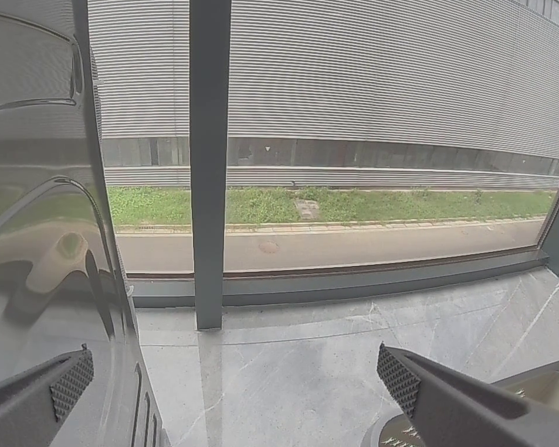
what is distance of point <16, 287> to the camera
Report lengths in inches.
4.6in
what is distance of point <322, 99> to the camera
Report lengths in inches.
26.7in
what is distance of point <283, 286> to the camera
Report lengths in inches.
34.5in
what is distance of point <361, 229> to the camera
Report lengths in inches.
35.8in
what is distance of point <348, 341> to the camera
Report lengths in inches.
31.0in
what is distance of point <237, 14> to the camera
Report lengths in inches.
21.2in
